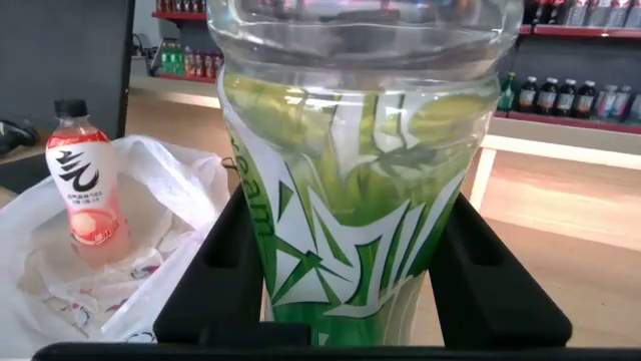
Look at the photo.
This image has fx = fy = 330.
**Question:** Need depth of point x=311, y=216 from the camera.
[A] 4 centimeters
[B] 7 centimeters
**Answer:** [B]

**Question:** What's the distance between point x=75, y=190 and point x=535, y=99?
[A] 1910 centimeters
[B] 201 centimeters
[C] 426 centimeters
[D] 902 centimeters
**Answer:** [B]

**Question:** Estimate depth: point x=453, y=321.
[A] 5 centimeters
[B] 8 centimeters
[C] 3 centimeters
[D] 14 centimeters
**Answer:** [B]

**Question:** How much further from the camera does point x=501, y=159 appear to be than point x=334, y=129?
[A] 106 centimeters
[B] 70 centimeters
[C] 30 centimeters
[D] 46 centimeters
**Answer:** [D]

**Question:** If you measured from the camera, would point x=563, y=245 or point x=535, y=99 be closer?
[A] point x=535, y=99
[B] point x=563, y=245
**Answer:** [B]

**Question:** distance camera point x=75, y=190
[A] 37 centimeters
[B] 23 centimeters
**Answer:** [A]

